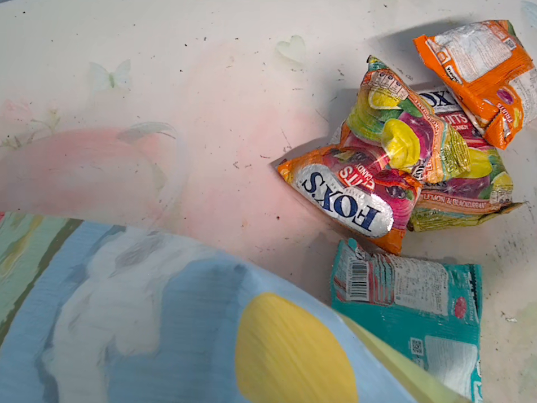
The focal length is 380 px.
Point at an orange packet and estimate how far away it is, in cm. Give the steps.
Location: (476, 56)
Opposite edges: (456, 27), (525, 122)
Apparent size = √((525 − 456)² + (122 − 27)²) = 117 px
Real size ≈ 11.2 cm
Depth = focal length × real size / apparent size = 380 × 11.2 / 117 = 36.4 cm
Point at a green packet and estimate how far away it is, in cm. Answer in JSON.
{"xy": [413, 301], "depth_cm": 31.7}
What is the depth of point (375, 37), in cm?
43.9
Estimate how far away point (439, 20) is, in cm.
45.9
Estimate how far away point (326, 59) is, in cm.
42.1
